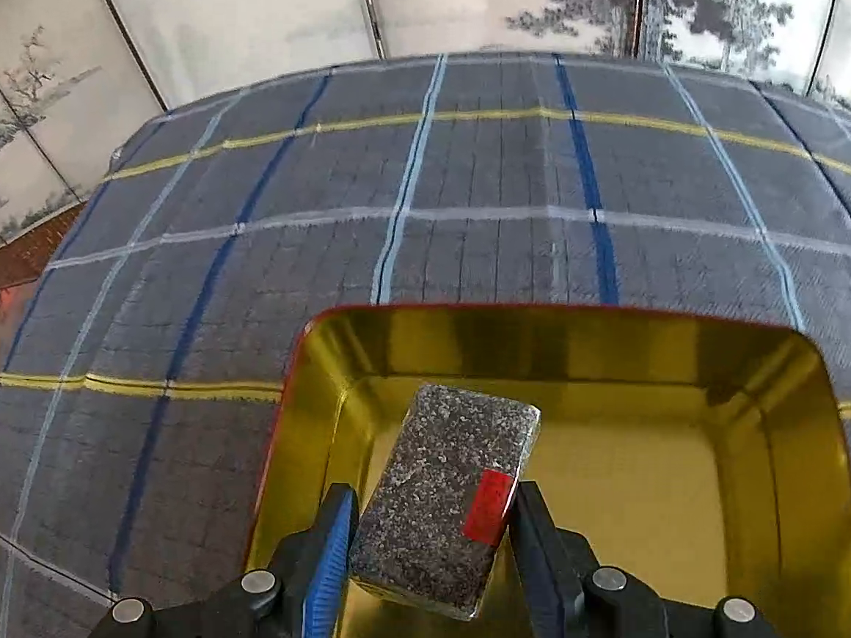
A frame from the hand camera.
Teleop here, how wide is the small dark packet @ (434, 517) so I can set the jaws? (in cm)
~3.1 cm.
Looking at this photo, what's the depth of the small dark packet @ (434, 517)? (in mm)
~101 mm.
